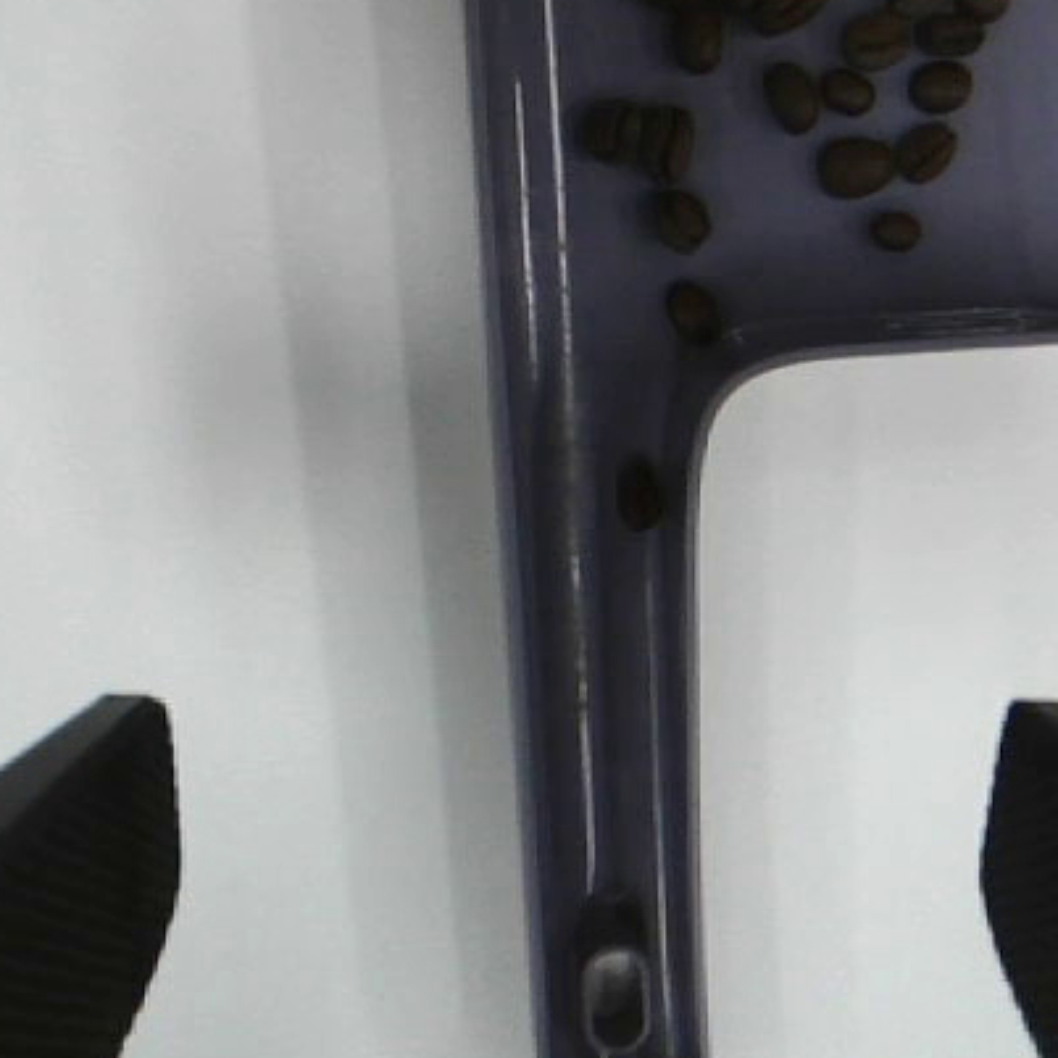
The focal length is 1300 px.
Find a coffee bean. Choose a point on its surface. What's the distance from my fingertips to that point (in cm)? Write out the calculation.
Where the fingertips would meet: pixel (589, 792), depth ~ 12.1 cm
Coffee bean: pixel (854, 167), depth ~ 22.1 cm
Forward = object depth - fingertip depth = 22.1 - 12.1 = 10.0 cm
Right of the fingertips ~ 4.5 cm
Down from the fingertips ~ -8.0 cm
Total distance = sqrt(forward**2 + right**2 + down**2) = sqrt(10.0**2 + 4.5**2 + (-8.0)**2) = 13.6 cm
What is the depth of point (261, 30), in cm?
20.7
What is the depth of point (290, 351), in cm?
22.2
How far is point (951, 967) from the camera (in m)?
0.26
